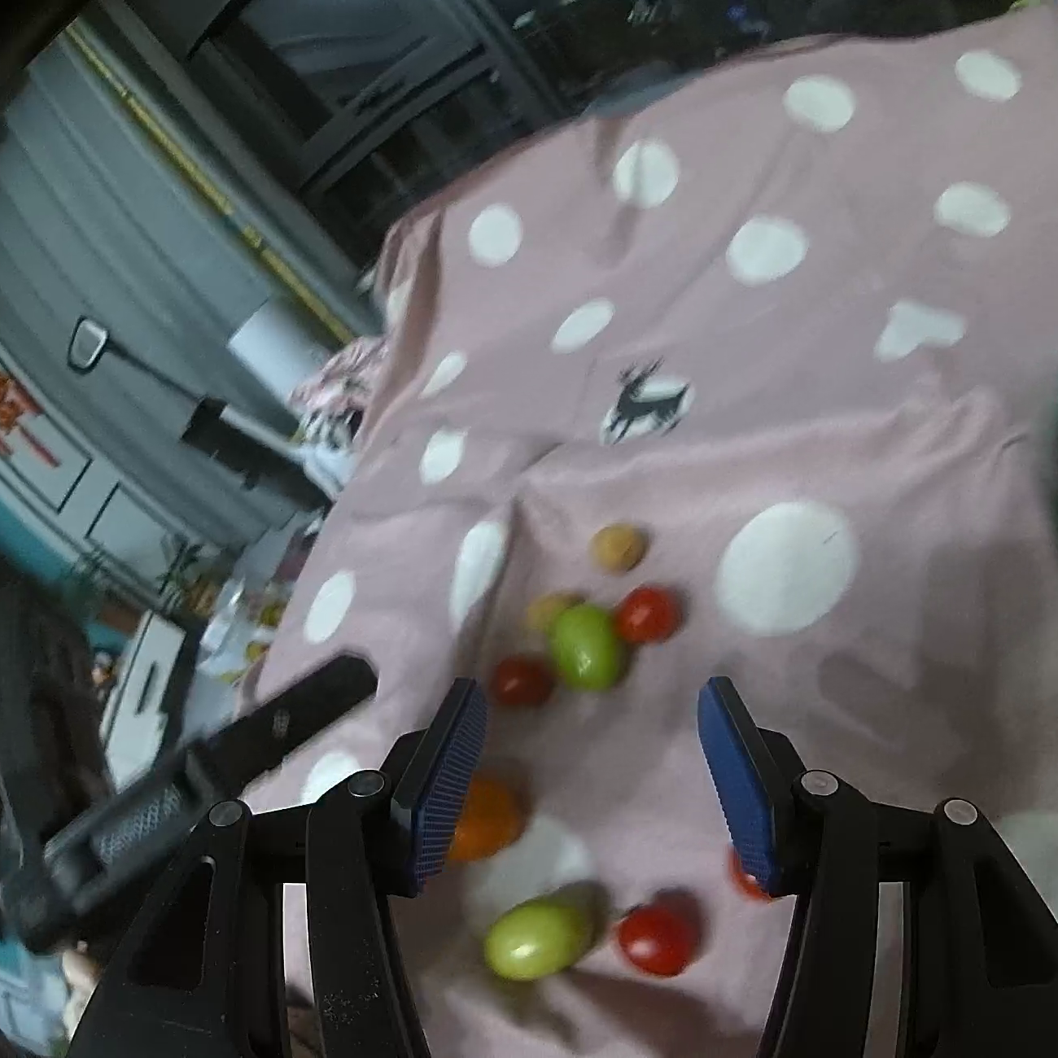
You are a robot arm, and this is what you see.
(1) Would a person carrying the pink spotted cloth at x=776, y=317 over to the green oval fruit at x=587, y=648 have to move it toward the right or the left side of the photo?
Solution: left
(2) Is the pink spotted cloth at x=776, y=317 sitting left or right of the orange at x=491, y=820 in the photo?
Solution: right
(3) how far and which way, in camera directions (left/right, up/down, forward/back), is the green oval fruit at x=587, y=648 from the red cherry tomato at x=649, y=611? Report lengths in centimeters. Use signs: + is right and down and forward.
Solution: (-2.8, +1.6, -0.2)
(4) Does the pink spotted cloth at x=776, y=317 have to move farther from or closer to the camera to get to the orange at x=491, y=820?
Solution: closer
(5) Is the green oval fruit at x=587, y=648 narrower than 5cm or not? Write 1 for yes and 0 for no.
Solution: 1
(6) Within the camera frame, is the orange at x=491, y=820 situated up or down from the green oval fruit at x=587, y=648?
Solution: down
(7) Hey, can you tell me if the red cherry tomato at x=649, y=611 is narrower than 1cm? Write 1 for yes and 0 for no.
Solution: 0
